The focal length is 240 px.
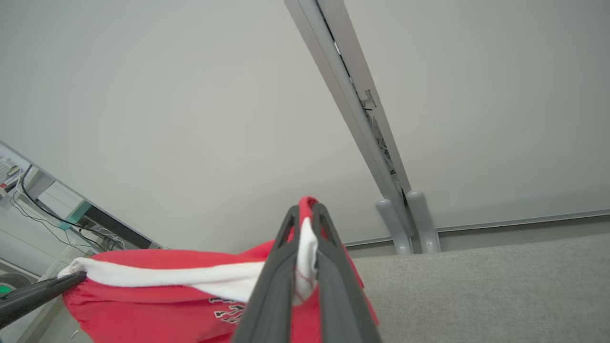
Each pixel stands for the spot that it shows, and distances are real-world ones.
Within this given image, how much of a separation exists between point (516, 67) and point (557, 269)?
0.790ft

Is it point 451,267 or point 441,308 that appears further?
point 451,267

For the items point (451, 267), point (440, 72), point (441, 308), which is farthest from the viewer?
point (440, 72)

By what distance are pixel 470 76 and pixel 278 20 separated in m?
0.261

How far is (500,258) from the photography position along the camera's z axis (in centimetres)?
24.4

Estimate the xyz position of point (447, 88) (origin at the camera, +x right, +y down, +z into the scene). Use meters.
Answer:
(0.197, -0.140, 0.318)

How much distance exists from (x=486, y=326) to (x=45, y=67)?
29.57 inches

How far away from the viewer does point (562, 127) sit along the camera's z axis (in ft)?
1.032

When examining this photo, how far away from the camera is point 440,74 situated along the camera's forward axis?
0.307m

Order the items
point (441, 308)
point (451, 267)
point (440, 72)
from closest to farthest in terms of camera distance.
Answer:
1. point (441, 308)
2. point (451, 267)
3. point (440, 72)

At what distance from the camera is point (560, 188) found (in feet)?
1.255

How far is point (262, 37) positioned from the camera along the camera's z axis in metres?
0.317

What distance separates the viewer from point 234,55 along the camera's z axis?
13.36 inches

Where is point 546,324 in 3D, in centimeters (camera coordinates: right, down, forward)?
(21.4, 11.9, 19.5)

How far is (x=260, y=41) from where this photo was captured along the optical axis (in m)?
0.322

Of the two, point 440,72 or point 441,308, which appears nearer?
point 441,308

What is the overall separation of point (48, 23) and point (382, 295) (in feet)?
2.107

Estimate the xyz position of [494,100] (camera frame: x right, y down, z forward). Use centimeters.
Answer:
(26.2, -12.4, 31.6)

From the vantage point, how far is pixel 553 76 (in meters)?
0.276

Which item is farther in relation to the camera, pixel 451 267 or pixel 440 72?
pixel 440 72

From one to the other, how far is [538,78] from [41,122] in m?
0.891

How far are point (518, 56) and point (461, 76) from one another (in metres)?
0.063

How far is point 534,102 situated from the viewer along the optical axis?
11.93 inches
